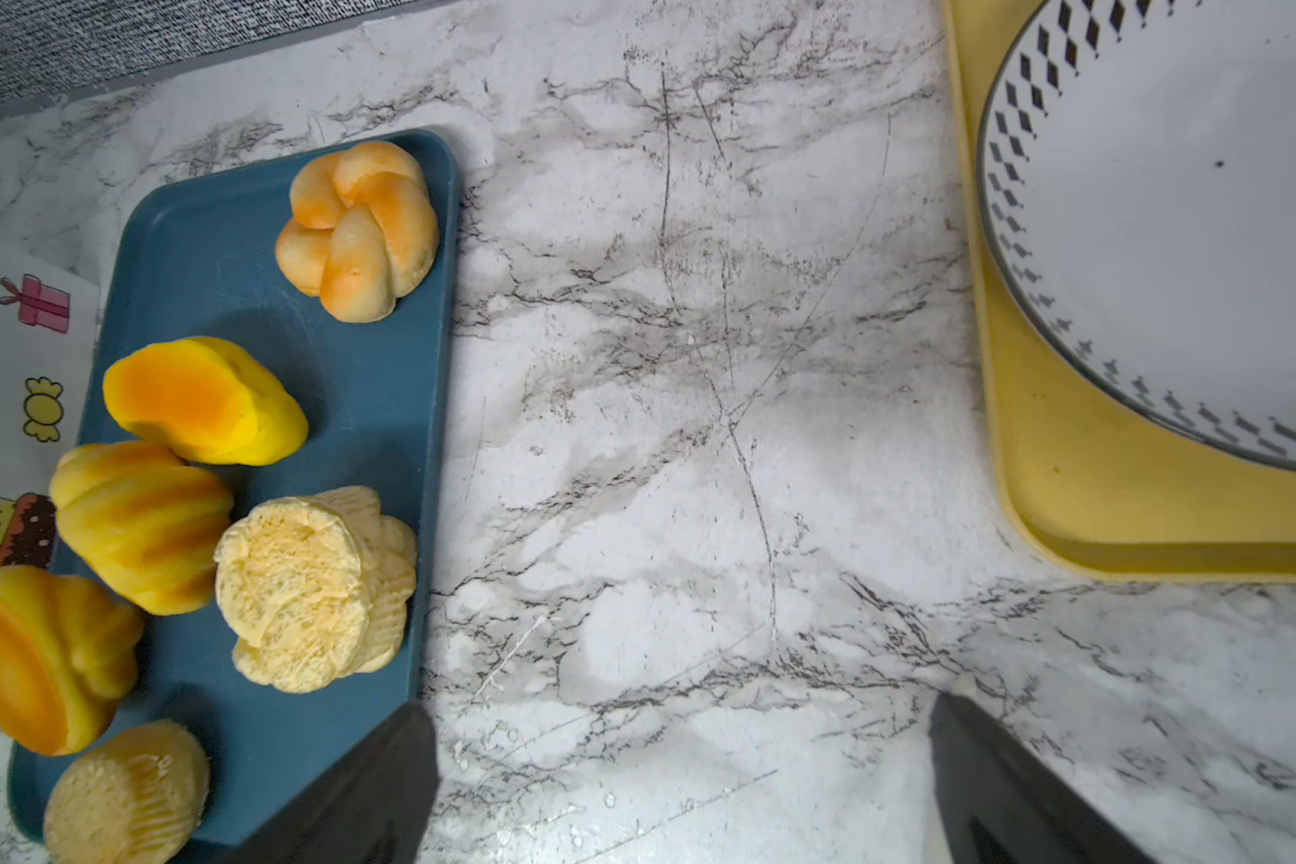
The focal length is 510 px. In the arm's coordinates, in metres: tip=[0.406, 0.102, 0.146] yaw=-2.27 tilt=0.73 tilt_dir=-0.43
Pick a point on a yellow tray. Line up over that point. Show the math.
Yellow tray: pixel (1135, 505)
Going straight down, the gripper lands at: (754, 646)
Gap right in the image ~ 0.146 m
Gap up in the image ~ 0.053 m
Image right, in the arm's axes = (cos(yaw), sin(yaw)) = (cos(-2.27), sin(-2.27)) = (-0.644, -0.765)
Image up, in the arm's axes = (-sin(yaw), cos(yaw)) = (0.765, -0.644)
Move = gap right * image right + gap up * image up = 0.146 * (-0.644, -0.765) + 0.053 * (0.765, -0.644) = (-0.053, -0.146) m
Goal = tip + move = (0.406, 0.102) + (-0.053, -0.146) = (0.353, -0.044) m
Distance to move = sqrt((-0.053)**2 + (-0.146)**2) = 0.155 m
Lined up before the move (within 0.02 m)? 0.155 >= 0.02, so no
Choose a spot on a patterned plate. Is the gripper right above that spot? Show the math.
Patterned plate: pixel (1206, 151)
Going straight down, the gripper lands at: (754, 646)
Gap right in the image ~ 0.187 m
Gap up in the image ~ 0.183 m
Image right, in the arm's axes = (cos(yaw), sin(yaw)) = (cos(-2.27), sin(-2.27)) = (-0.644, -0.765)
Image up, in the arm's axes = (-sin(yaw), cos(yaw)) = (0.765, -0.644)
Move = gap right * image right + gap up * image up = 0.187 * (-0.644, -0.765) + 0.183 * (0.765, -0.644) = (0.020, -0.261) m
Goal = tip + move = (0.406, 0.102) + (0.020, -0.261) = (0.426, -0.159) m
Distance to move = sqrt(0.020**2 + (-0.261)**2) = 0.262 m
Lined up (within 0.02 m)? 0.262 >= 0.02, so no
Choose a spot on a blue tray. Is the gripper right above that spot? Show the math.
Blue tray: pixel (197, 278)
Going straight down, the gripper lands at: (754, 646)
Gap right in the image ~ -0.367 m
Gap up in the image ~ 0.206 m
Image right, in the arm's axes = (cos(yaw), sin(yaw)) = (cos(-2.27), sin(-2.27)) = (-0.644, -0.765)
Image up, in the arm's axes = (-sin(yaw), cos(yaw)) = (0.765, -0.644)
Move = gap right * image right + gap up * image up = -0.367 * (-0.644, -0.765) + 0.206 * (0.765, -0.644) = (0.394, 0.148) m
Goal = tip + move = (0.406, 0.102) + (0.394, 0.148) = (0.800, 0.250) m
Distance to move = sqrt(0.394**2 + 0.148**2) = 0.421 m
Lined up (within 0.02 m)? 0.421 >= 0.02, so no
